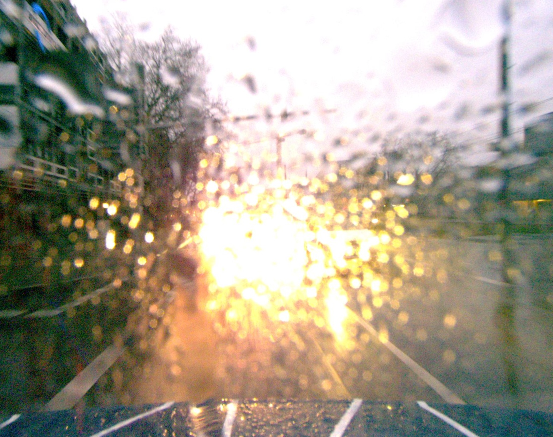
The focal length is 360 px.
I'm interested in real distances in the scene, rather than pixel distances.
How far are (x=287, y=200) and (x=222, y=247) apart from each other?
41214 millimetres

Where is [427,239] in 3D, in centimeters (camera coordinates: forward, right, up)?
(1979, 755, -108)

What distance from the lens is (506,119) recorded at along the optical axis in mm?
16263

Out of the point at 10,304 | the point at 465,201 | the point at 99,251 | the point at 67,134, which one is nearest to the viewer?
the point at 10,304

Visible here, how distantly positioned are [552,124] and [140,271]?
56.1 m

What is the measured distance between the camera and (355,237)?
39.3 feet

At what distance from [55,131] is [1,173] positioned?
8.36 m

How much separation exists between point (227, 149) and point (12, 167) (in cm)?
2165

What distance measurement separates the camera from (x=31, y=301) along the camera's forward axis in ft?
24.2

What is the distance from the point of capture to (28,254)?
15.2m

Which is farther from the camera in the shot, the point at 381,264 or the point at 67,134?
the point at 67,134

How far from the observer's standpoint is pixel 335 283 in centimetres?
1160

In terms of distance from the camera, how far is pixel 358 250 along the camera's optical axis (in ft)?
38.4

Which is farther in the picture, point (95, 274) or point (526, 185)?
point (526, 185)

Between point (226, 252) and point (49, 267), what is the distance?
9.45 m

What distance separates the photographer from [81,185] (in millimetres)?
28389

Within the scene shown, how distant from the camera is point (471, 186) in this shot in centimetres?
6548

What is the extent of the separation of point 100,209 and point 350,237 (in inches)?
1423

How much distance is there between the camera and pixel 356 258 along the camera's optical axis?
11.7 metres

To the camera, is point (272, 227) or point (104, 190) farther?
point (104, 190)

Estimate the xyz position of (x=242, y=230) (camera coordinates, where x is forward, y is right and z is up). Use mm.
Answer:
(21527, -2174, -724)

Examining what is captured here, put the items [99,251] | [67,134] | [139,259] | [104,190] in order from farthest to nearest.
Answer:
1. [104,190]
2. [67,134]
3. [99,251]
4. [139,259]

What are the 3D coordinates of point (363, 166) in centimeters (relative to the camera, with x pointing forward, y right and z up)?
(3163, 708, 433)
